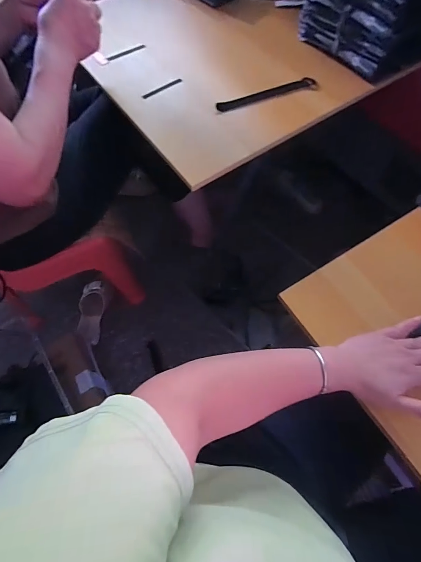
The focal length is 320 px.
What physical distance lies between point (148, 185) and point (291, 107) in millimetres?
394

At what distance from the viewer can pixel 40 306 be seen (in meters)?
0.884

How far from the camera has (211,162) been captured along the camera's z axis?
52.0 cm

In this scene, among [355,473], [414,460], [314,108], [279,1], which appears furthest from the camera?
[279,1]

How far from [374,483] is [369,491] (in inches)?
0.57

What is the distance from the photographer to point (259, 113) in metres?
0.590

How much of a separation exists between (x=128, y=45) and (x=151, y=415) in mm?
820

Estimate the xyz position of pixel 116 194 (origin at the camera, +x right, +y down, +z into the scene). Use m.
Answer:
(-0.227, -0.209, 0.763)

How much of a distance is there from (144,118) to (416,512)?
74.5cm

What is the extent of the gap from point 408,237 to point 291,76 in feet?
1.307

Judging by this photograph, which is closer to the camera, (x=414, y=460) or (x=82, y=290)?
(x=414, y=460)

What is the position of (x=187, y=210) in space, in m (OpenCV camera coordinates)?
(-0.061, -0.191, 0.853)

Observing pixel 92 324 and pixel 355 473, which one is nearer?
pixel 355 473

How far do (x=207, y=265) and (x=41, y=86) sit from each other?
0.555 meters

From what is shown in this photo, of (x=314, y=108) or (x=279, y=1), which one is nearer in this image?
(x=314, y=108)

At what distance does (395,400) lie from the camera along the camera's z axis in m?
0.361

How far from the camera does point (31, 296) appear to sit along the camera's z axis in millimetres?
863

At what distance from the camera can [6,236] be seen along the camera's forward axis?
553 mm

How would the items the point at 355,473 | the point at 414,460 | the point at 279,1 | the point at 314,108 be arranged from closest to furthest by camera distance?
1. the point at 414,460
2. the point at 355,473
3. the point at 314,108
4. the point at 279,1

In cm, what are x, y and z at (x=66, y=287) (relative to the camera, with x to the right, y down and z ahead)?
(-41.7, 1.9, 91.7)

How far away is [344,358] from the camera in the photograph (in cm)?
38.6

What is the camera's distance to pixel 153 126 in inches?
22.32

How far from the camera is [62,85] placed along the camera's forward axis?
20.00 inches
